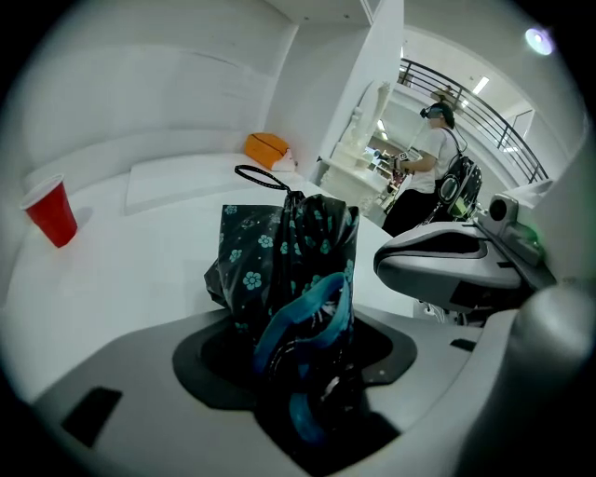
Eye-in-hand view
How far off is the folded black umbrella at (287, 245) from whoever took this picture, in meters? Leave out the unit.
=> 0.084
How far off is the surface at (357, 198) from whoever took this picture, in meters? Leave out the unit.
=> 0.971
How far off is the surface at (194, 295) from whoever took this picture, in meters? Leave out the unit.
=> 0.122
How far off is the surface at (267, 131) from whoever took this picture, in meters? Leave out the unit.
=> 0.433
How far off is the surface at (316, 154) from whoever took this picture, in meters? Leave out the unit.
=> 0.387
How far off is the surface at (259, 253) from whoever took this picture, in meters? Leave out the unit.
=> 0.080
